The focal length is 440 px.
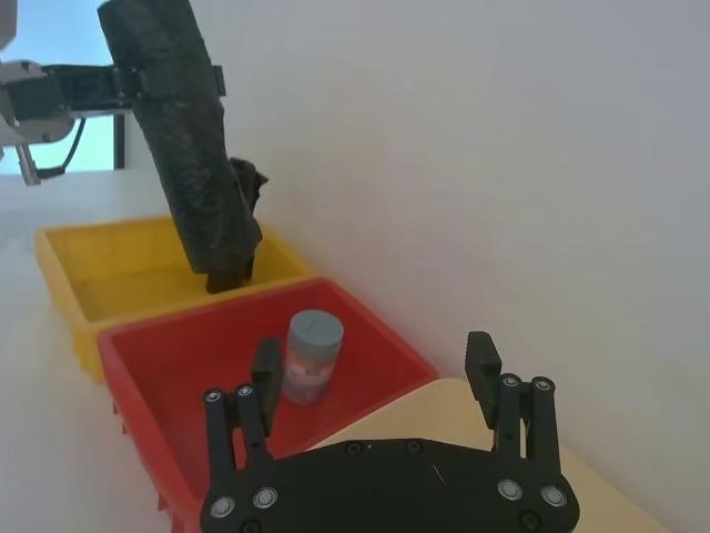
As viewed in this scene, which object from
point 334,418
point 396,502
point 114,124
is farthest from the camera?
point 114,124

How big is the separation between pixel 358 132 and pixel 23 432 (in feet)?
1.310

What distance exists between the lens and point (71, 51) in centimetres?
82.4

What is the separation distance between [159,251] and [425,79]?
0.369 m

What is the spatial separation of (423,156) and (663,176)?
0.644 feet

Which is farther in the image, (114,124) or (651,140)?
(114,124)

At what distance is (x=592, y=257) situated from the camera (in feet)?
1.058

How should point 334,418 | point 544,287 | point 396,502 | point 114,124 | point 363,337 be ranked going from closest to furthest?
point 396,502, point 544,287, point 334,418, point 363,337, point 114,124

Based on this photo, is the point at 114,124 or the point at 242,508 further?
the point at 114,124

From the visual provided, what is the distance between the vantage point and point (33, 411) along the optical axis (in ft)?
1.153

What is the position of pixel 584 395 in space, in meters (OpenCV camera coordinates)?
(0.181, 0.103, 0.344)

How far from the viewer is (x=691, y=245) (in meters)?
0.278

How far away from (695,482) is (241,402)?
1.075 feet

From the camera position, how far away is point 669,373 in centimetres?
29.8

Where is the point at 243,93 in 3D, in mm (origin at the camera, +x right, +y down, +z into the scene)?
(-157, -238, 602)

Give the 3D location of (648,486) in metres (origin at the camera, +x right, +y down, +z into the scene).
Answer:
(0.215, 0.163, 0.319)

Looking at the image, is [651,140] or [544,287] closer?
[651,140]

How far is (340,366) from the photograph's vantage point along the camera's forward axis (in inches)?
18.15

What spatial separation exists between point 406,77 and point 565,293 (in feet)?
0.795

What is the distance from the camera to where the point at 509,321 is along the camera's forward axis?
1.247 feet

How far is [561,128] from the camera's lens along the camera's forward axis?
322 millimetres

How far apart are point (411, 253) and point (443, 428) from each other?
170 millimetres

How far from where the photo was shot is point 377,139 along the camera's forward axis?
1.474 ft
